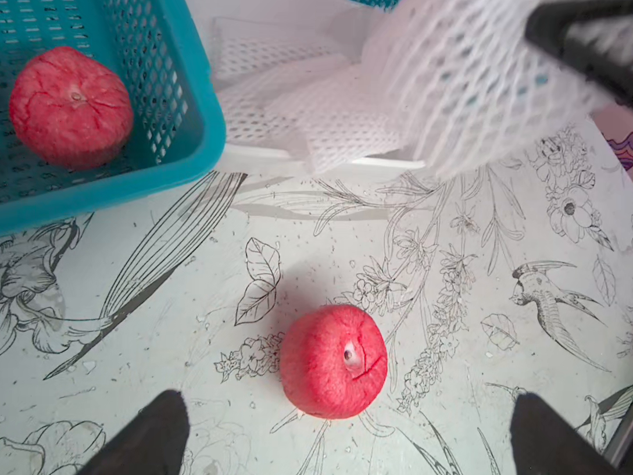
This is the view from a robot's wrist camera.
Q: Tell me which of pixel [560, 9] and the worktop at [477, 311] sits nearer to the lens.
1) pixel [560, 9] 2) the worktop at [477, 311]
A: 1) pixel [560, 9]
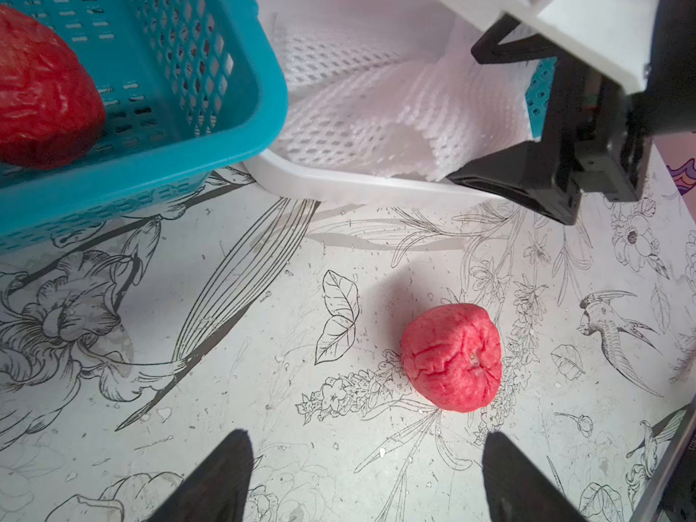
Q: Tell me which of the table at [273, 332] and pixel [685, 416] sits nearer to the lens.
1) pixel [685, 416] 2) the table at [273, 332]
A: 2) the table at [273, 332]
